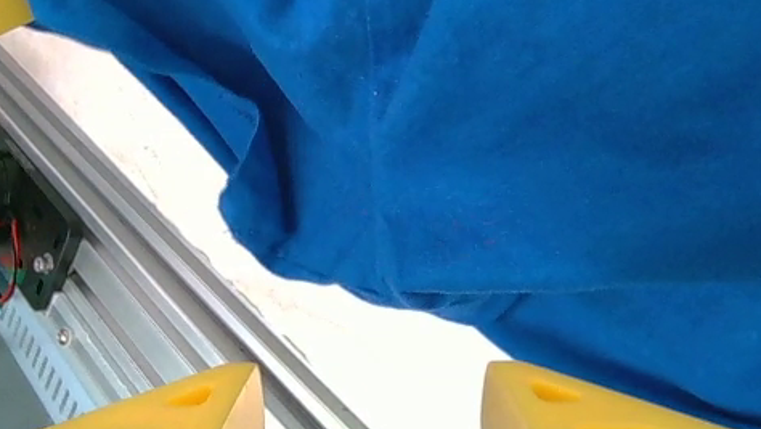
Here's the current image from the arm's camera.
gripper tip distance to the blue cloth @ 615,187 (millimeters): 98
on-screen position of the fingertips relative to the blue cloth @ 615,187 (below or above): below
